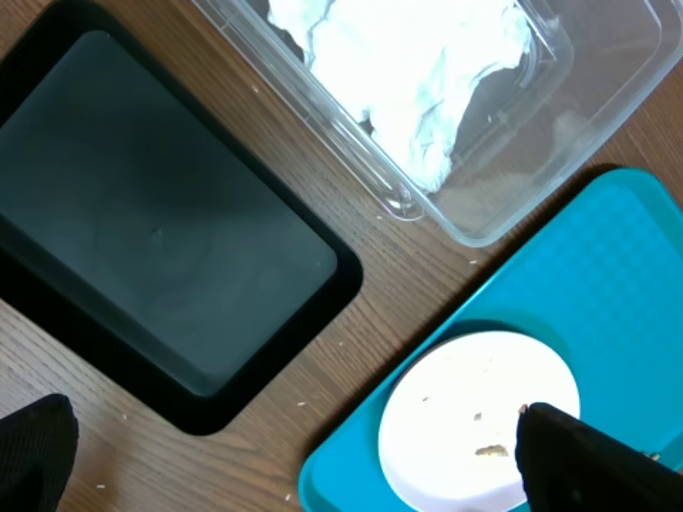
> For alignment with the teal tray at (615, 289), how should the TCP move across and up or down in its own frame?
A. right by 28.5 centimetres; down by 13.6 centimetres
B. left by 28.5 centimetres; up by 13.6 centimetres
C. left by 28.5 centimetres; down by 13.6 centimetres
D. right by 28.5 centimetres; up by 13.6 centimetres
A.
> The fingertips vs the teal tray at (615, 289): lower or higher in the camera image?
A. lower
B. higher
A.
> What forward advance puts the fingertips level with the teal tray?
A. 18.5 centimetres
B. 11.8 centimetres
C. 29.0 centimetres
C.
